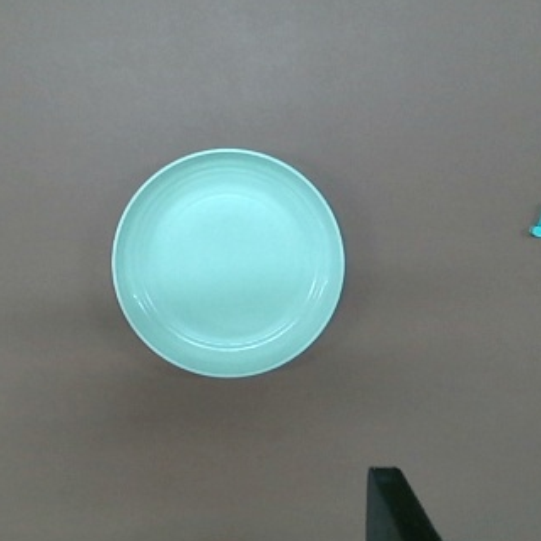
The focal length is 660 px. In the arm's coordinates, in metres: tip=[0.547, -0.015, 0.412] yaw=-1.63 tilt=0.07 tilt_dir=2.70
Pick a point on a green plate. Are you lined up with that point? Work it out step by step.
Green plate: pixel (229, 242)
Spot straight below the gripper: (218, 231)
Error right in the picture ≈ 0.010 m
Error up in the picture ≈ -0.009 m
Picture right, in the arm's axes = (cos(yaw), sin(yaw)) = (cos(-1.63), sin(-1.63)) = (-0.059, -0.998)
Picture up, in the arm's axes = (-sin(yaw), cos(yaw)) = (0.998, -0.059)
Move = error right * picture right + error up * picture up = 0.010 * (-0.059, -0.998) + (-0.009) * (0.998, -0.059) = (-0.010, -0.009) m
New position = tip + move = (0.547, -0.015) + (-0.010, -0.009) = (0.537, -0.024) m
Length of the move = sqrt((-0.010)^2 + (-0.009)^2) = 0.013 m
Lined up (within 0.02 m)? 0.013 < 0.02, so yes
